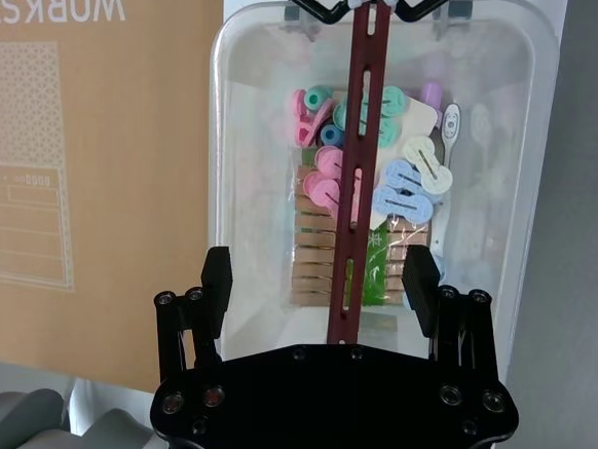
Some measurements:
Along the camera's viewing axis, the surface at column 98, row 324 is 55.1 cm out.
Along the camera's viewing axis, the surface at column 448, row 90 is 34.7 cm out.
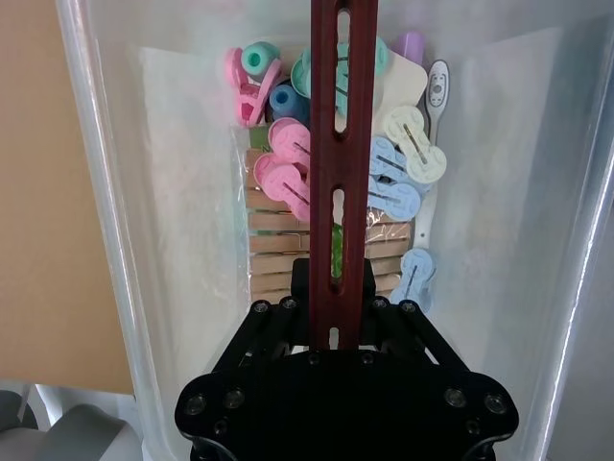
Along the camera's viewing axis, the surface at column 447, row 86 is 25.0 cm out.
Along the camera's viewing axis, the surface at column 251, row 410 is 10.6 cm out.
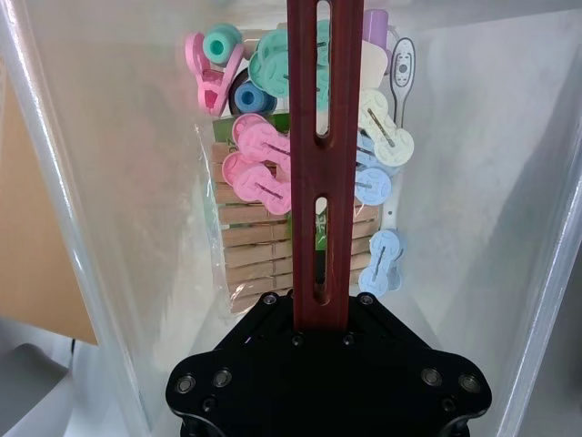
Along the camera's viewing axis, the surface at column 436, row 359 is 11.5 cm out.
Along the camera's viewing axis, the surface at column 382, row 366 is 11.3 cm out.
